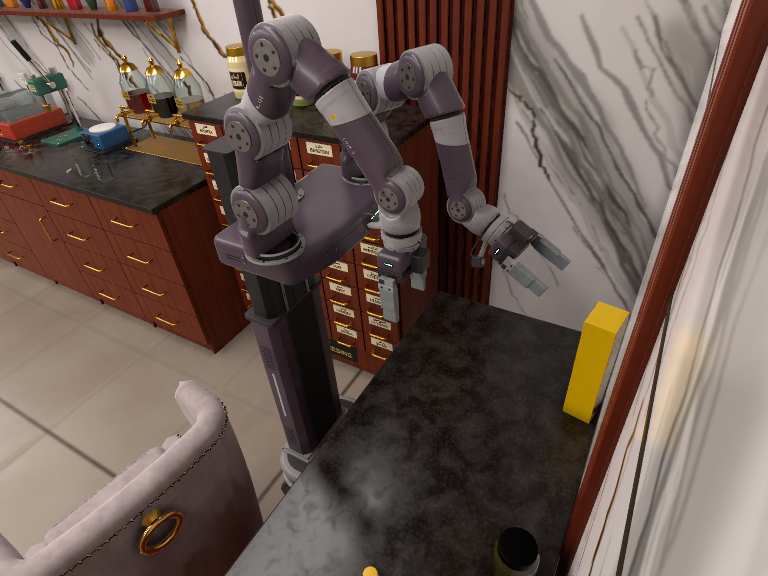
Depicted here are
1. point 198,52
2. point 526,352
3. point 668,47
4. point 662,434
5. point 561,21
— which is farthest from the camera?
point 198,52

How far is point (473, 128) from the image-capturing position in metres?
1.817

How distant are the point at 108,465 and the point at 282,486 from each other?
0.825 metres

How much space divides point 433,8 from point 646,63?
2.279 feet

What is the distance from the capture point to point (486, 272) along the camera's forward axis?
2163 millimetres

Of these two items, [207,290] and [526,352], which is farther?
[207,290]

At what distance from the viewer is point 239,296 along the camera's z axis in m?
2.639

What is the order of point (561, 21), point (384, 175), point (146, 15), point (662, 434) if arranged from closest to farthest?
point (662, 434)
point (384, 175)
point (561, 21)
point (146, 15)

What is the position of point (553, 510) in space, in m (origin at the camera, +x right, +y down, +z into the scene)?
(0.320, 0.420, 0.931)

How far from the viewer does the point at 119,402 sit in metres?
2.376

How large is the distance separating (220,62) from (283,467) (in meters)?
1.803

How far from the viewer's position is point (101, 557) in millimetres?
870

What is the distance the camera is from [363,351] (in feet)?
7.689

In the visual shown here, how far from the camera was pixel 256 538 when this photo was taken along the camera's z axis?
3.036ft

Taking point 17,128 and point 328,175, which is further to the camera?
point 17,128

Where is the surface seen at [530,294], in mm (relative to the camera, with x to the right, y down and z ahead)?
(635, 28, 2137)

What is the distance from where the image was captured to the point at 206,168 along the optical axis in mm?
2115

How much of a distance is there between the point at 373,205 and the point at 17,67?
3.260m

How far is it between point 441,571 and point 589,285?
1.414 metres

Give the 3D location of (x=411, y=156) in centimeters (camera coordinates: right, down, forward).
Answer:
(9.7, -46.4, 174.0)

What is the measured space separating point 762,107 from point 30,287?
3.845 metres

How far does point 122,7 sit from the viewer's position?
2.373 m

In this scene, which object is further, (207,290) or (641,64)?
(207,290)
